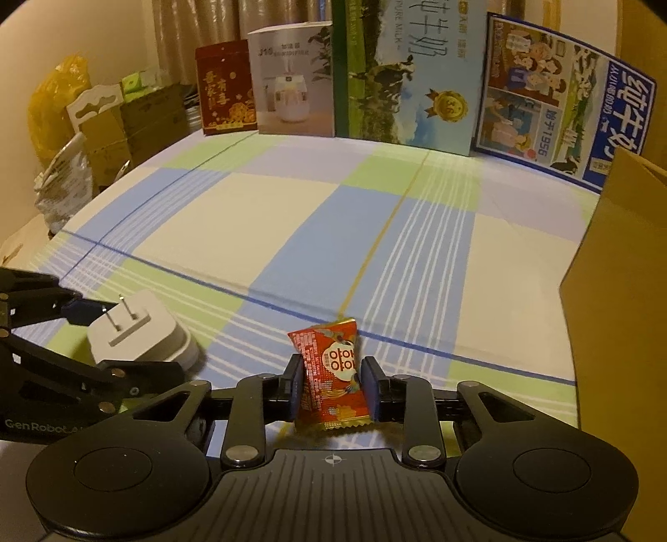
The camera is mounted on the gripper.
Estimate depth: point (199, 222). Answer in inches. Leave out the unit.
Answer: 11.4
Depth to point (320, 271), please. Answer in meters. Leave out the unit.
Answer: 0.233
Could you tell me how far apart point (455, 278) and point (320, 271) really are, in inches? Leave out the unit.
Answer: 4.0
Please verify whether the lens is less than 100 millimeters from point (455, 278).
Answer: no
